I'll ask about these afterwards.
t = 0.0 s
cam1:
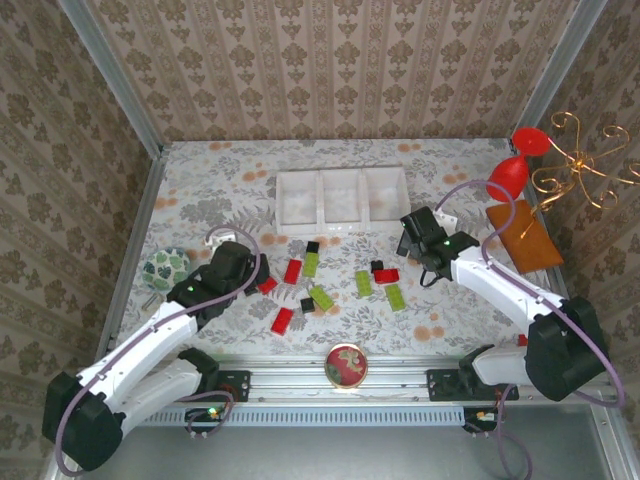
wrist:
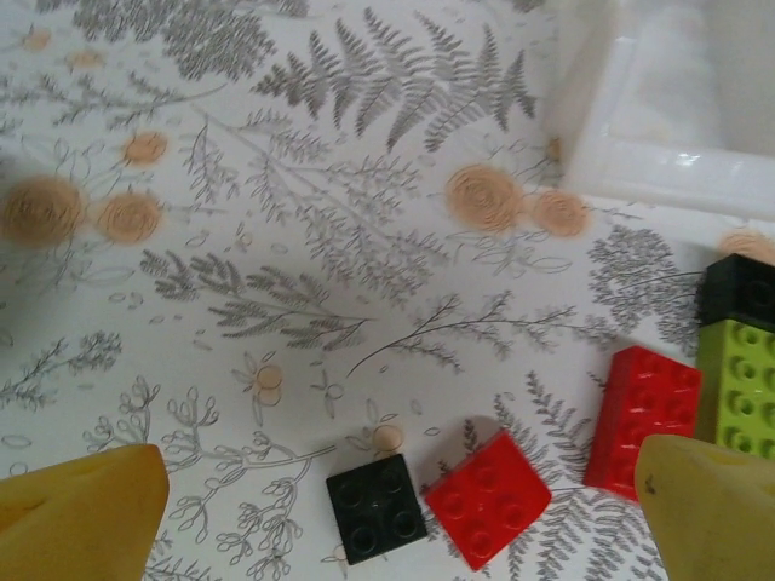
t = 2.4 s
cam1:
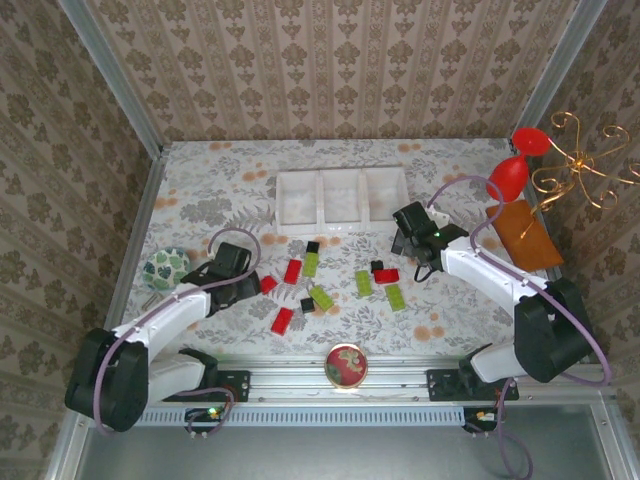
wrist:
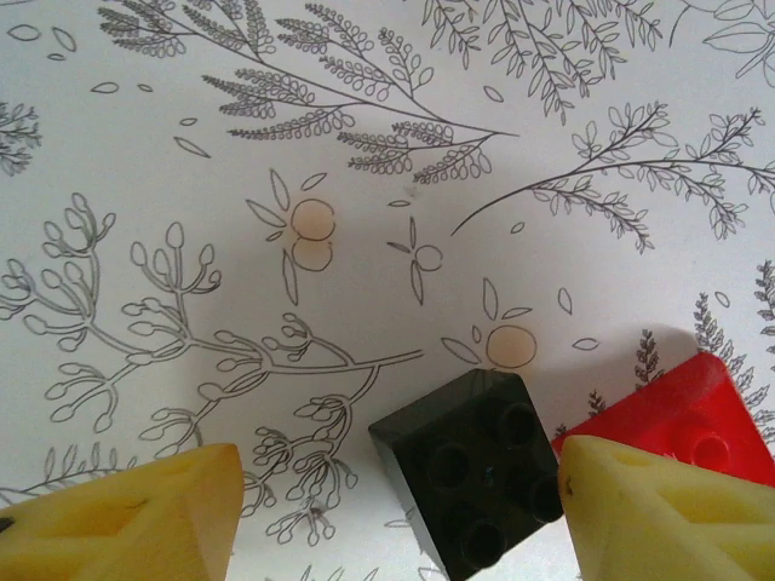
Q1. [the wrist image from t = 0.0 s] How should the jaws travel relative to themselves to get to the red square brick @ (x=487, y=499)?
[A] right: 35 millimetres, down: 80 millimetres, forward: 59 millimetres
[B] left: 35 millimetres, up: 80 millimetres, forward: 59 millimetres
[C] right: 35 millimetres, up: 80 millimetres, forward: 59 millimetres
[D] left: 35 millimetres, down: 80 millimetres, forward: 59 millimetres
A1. A

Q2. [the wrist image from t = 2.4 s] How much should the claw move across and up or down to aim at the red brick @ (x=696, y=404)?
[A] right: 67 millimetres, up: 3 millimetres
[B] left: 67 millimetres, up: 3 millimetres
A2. A

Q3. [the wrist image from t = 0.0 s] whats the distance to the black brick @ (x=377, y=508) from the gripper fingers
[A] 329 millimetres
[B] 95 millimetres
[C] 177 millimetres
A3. B

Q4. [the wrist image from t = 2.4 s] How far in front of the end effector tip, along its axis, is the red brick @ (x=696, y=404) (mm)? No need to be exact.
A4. 15 millimetres

